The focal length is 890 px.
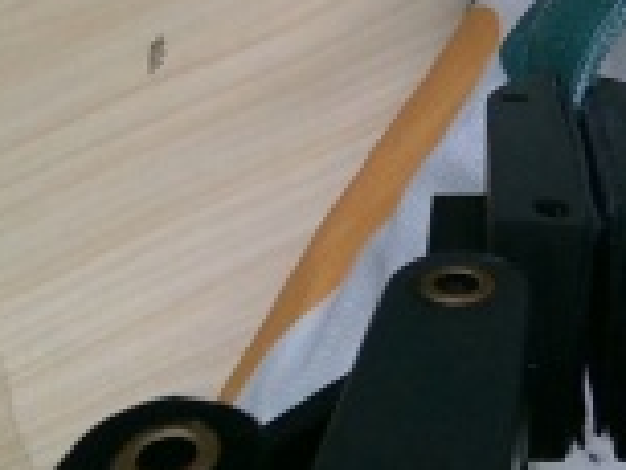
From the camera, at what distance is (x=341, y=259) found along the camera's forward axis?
0.846 ft

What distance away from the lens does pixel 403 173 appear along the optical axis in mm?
257

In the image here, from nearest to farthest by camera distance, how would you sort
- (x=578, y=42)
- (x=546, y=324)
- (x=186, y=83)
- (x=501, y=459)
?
(x=501, y=459) → (x=546, y=324) → (x=578, y=42) → (x=186, y=83)

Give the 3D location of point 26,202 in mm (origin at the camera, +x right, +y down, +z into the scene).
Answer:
(-91, -12, 318)

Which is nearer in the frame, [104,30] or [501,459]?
[501,459]

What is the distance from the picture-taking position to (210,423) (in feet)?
0.223

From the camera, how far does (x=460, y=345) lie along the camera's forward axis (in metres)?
0.069

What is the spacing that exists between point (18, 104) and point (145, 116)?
0.048 m

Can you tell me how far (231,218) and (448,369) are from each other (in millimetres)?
231

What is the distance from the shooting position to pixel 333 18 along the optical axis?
1.038 feet

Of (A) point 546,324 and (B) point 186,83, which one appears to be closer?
(A) point 546,324

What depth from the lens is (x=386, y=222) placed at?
25.2 centimetres

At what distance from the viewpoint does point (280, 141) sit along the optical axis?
0.302m

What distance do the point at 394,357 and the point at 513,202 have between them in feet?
0.081

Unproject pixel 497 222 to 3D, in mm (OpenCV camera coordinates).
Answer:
(18, -1, 84)

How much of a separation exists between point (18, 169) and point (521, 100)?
0.243 m

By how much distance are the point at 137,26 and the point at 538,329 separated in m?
0.279

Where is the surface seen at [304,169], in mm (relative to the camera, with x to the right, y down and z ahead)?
(-1, -21, 295)

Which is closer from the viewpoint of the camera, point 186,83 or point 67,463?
point 67,463

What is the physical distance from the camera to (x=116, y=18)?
34.1 cm

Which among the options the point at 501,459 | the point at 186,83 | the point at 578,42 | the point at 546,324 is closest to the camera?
the point at 501,459

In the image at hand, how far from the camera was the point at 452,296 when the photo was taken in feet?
0.248
